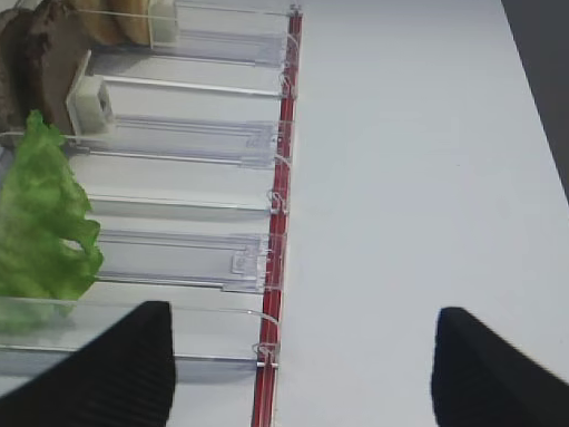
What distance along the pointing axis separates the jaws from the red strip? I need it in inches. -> 4.6 inches
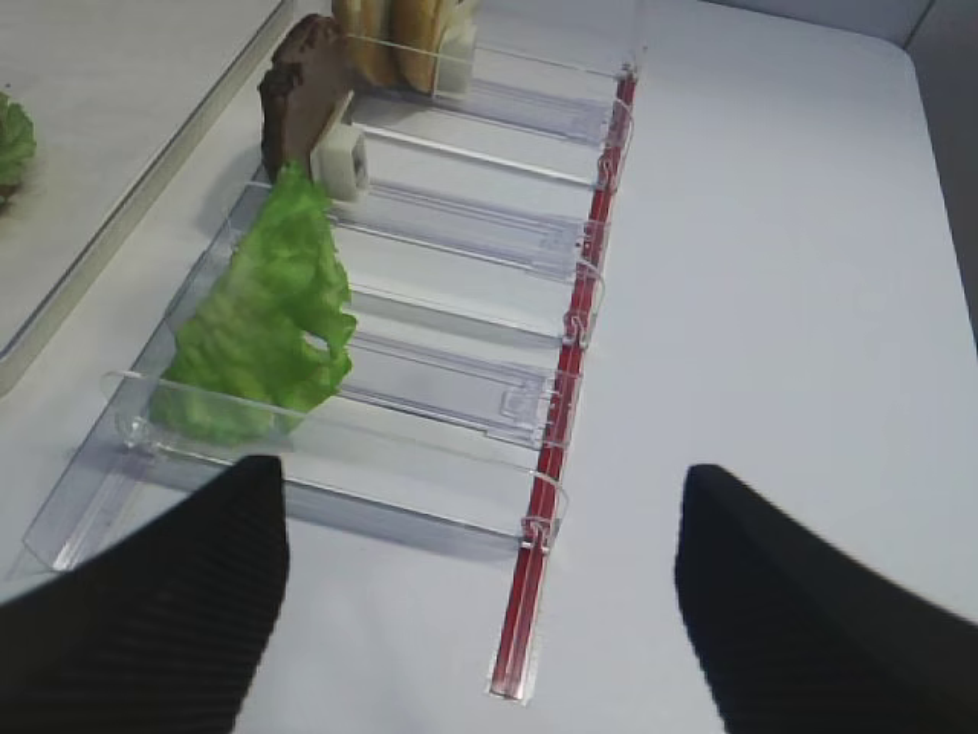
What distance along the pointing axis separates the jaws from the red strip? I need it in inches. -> 5.4 inches
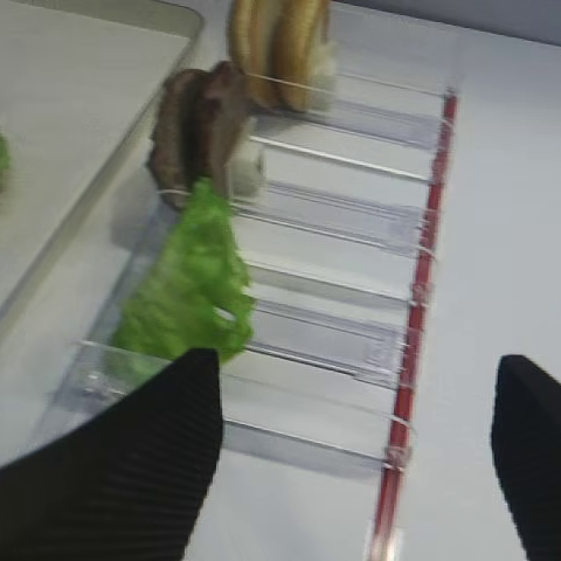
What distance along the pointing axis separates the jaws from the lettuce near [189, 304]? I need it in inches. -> 6.2 inches
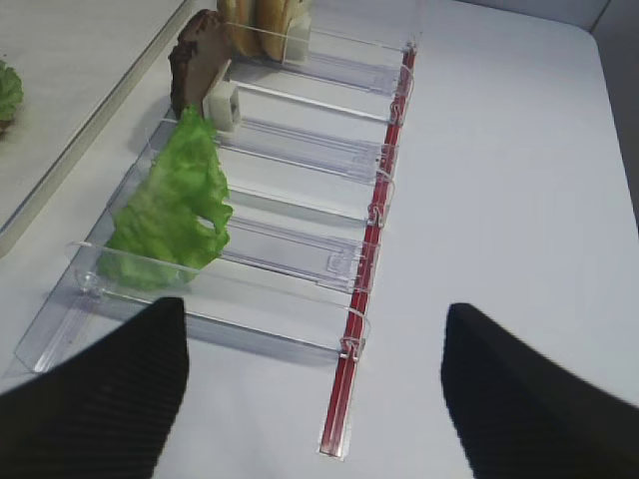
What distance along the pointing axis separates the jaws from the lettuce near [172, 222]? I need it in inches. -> 6.3 inches
